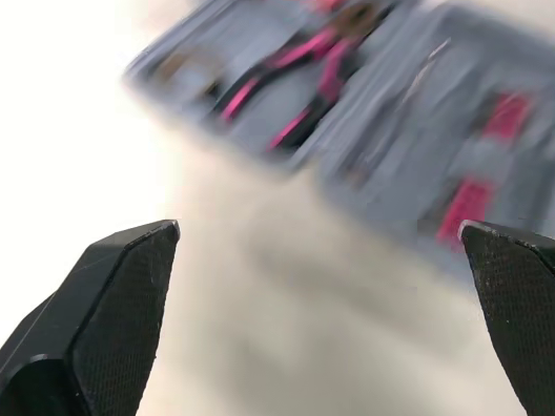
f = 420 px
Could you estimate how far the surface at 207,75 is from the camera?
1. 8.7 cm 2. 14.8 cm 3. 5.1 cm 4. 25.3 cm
4.
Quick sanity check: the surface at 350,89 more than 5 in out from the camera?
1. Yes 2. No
1.
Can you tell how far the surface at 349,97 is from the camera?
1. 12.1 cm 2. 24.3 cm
2.
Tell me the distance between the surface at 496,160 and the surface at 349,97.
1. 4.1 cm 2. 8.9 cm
2.
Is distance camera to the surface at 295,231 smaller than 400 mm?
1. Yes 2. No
1.
